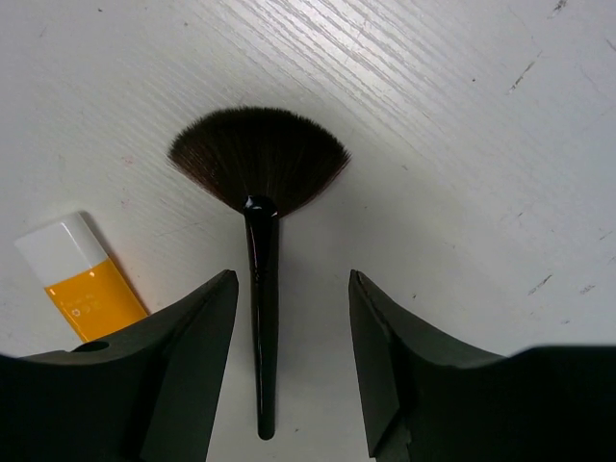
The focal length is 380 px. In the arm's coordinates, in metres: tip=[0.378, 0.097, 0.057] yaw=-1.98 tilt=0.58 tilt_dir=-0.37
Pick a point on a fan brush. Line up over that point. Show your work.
Fan brush: pixel (260, 164)
Spot straight below the gripper: (298, 243)
Error right in the picture ≈ -0.016 m
Error up in the picture ≈ 0.041 m
Picture right, in the arm's axes = (cos(yaw), sin(yaw)) = (cos(-1.98), sin(-1.98)) = (-0.398, -0.917)
Picture up, in the arm's axes = (-sin(yaw), cos(yaw)) = (0.917, -0.398)
Move = error right * picture right + error up * picture up = -0.016 * (-0.398, -0.917) + 0.041 * (0.917, -0.398) = (0.044, -0.002) m
Target = tip + move = (0.378, 0.097) + (0.044, -0.002) = (0.422, 0.095) m
Distance to move = sqrt(0.044^2 + (-0.002)^2) = 0.044 m
Lined up to begin with (within 0.02 m)? 0.044 >= 0.02, so no
